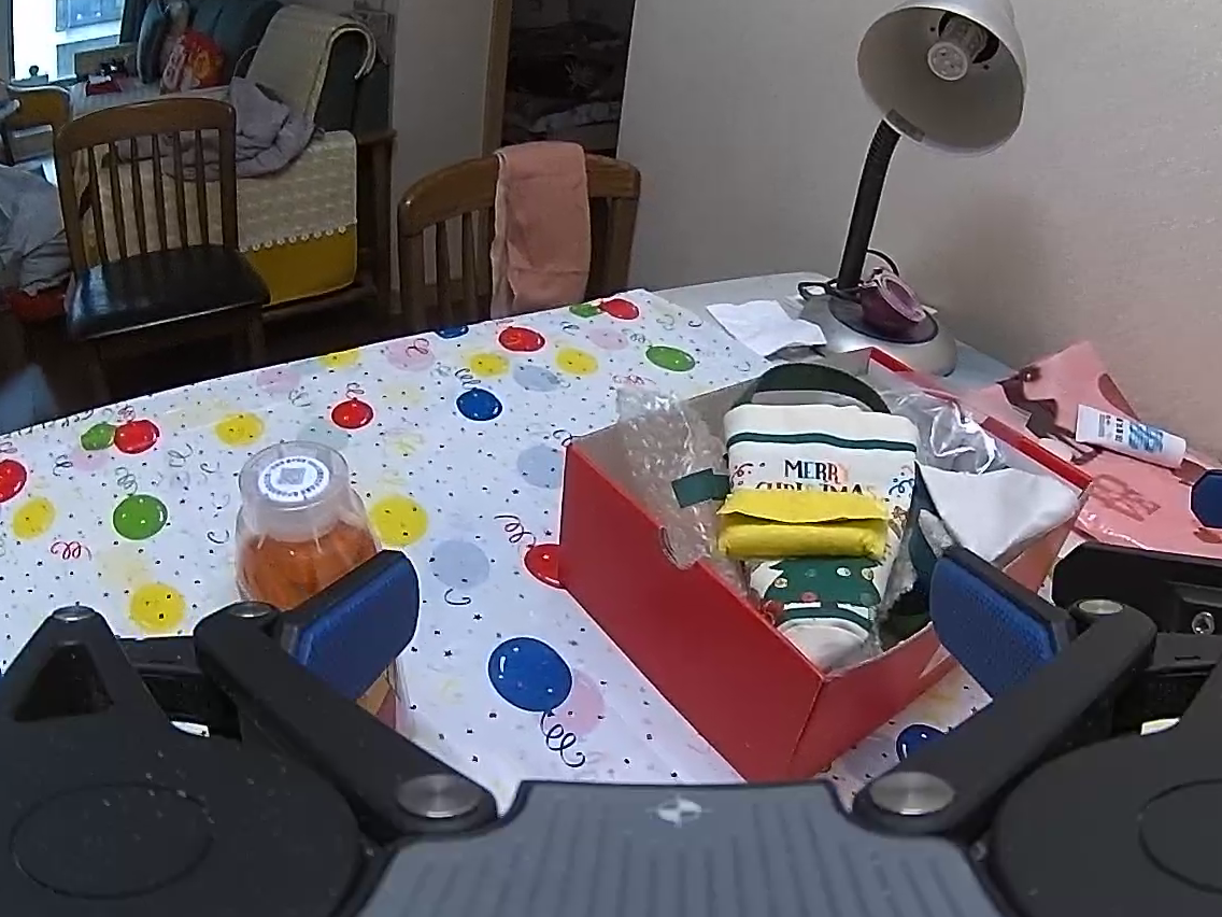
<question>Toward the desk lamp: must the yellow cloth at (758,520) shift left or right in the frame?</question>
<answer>right</answer>
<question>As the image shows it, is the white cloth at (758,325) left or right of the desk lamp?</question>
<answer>left</answer>
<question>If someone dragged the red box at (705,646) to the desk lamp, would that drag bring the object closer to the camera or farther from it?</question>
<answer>farther</answer>
